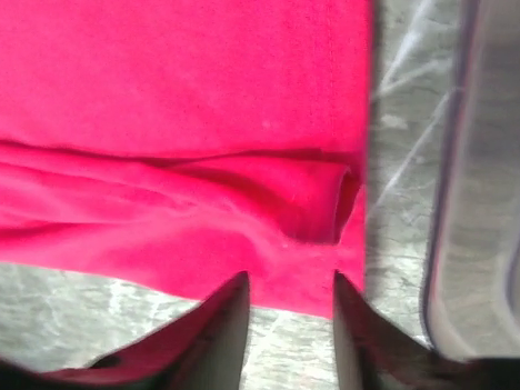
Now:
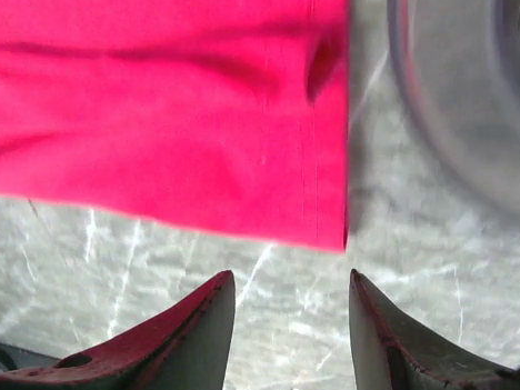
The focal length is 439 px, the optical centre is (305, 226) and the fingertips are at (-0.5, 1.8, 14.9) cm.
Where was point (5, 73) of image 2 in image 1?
[41, 173]
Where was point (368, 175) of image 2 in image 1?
[383, 259]
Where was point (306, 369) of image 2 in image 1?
out of view
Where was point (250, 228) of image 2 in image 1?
[271, 300]
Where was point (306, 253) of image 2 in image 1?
[323, 315]
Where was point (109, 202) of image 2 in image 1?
[137, 278]
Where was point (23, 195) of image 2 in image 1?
[55, 267]
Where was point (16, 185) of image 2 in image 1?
[46, 255]
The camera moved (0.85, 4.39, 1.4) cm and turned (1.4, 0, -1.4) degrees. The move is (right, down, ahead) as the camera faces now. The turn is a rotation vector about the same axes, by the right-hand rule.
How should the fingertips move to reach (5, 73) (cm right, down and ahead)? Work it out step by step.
In image 1: (41, 173)
Lens distortion: small
With the camera's turn undone = (41, 173) rotated by (-1.4, 0, 1.4) degrees = (43, 177)
Disparity in y = 177 − 73 = 104 px
Pixels from centre = 177 − 226 = -49 px
Depth = (focal length × move down − pixels from centre × move ahead) ÷ disparity = (439 × 4.39 − (-49) × 1.4) ÷ 104 = (1927.21 − (-68.6)) ÷ 104 = 1995.81 ÷ 104 = 19.2 cm
Right of the camera ≈ -13.4 cm
Down from the camera ≈ -6.8 cm
Offset = (right, down, depth) − fingertips = (-13.4, -6.8, 19.2) − (-0.5, 1.8, 14.9) = (-12.9, -8.6, 4.3) cm
Between the fingers? no
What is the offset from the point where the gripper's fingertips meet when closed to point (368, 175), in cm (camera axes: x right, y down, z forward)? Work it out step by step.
In image 1: (383, 259)
Lens distortion: small
With the camera's turn undone = (383, 259) rotated by (-1.4, 0, 1.4) degrees = (382, 272)
Disparity in y = 272 − 175 = 97 px
Pixels from centre = 272 − 226 = 46 px
Depth = (focal length × move down − pixels from centre × move ahead) ÷ disparity = (439 × 4.39 − 46 × 1.4) ÷ 97 = (1927.21 − 64.4) ÷ 97 = 1862.81 ÷ 97 = 19.2 cm
Right of the camera = (x − centre x) × depth ÷ focal length = (368 − 305) × 19.2 ÷ 439 = 2.8 cm
Down from the camera = (y − centre y) × depth ÷ focal length = (175 − 226) × 19.2 ÷ 439 = -2.2 cm
Offset = (right, down, depth) − fingertips = (2.8, -2.2, 19.2) − (-0.5, 1.8, 14.9) = (3.3, -4.0, 4.3) cm
Between the fingers? no
